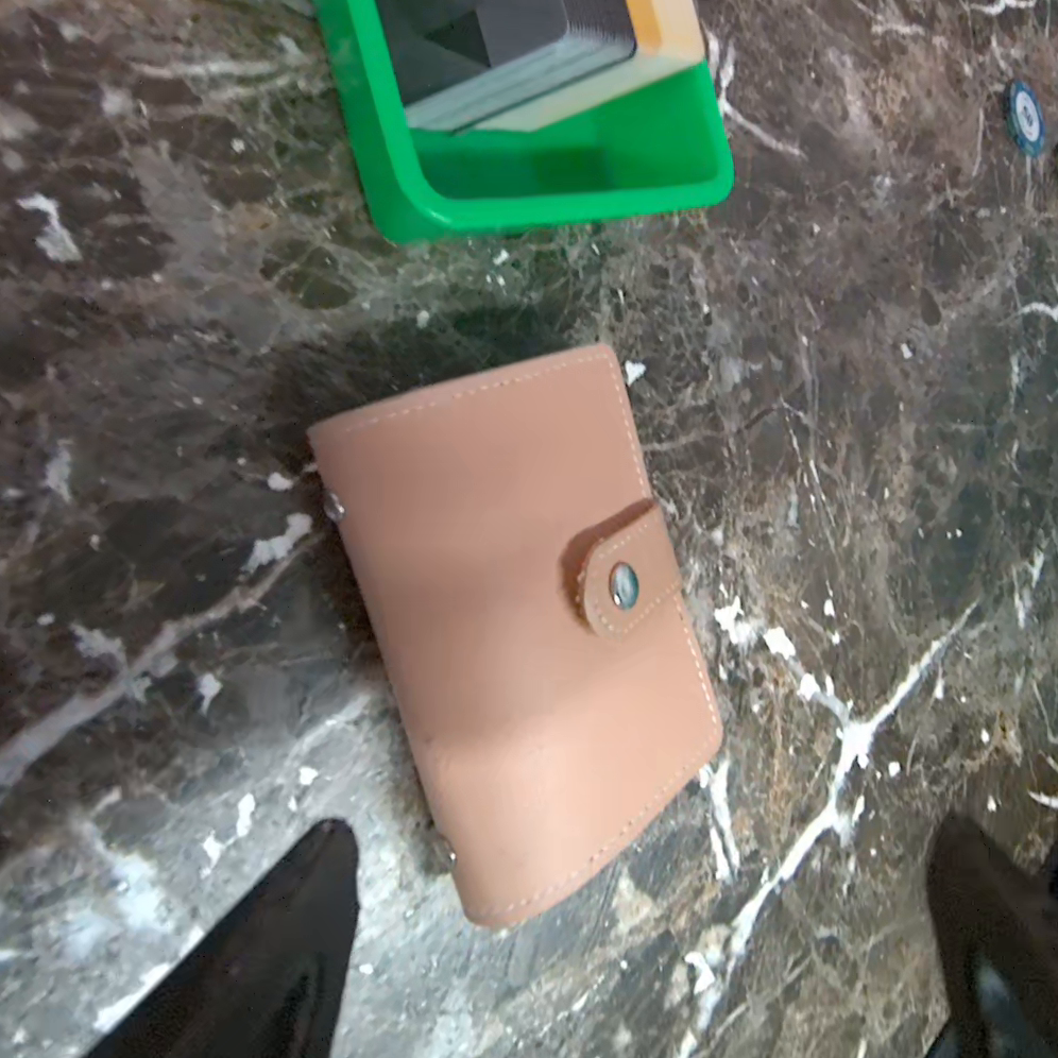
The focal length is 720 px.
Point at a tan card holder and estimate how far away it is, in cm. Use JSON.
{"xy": [497, 513], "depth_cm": 15.2}
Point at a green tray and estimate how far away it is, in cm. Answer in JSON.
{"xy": [638, 159], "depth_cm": 21.0}
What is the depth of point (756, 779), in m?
0.23
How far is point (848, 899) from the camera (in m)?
0.25
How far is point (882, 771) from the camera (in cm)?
26.6
